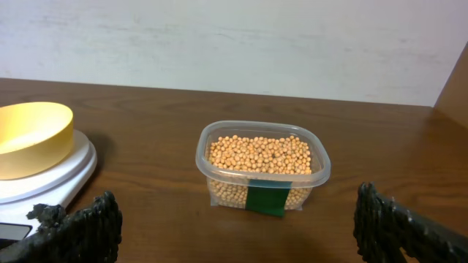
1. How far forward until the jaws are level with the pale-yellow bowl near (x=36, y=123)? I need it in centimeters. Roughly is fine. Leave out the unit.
23
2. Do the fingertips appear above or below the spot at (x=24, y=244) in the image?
above
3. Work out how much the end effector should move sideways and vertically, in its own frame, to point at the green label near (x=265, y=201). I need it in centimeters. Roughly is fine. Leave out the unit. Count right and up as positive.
[4, -12]
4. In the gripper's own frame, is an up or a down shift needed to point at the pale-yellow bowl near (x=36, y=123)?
down
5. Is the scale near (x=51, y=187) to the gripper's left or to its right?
left
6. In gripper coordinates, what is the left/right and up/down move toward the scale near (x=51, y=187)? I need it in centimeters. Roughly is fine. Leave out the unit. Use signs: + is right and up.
[-21, -10]
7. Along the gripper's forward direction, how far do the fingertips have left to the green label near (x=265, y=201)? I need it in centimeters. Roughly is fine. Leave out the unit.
15
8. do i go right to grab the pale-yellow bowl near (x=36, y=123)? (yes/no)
no
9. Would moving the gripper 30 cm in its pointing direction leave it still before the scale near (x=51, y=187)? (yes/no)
no
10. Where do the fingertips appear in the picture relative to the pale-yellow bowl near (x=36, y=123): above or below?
below
